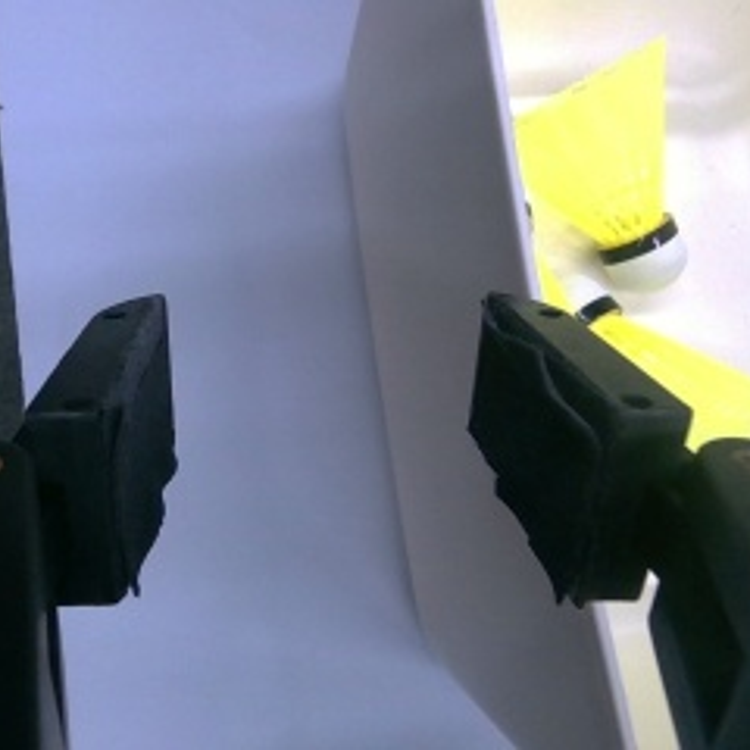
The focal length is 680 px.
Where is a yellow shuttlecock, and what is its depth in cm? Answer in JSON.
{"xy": [592, 132], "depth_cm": 22.9}
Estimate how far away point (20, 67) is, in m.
0.264
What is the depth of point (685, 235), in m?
0.265
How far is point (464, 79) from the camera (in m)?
0.127
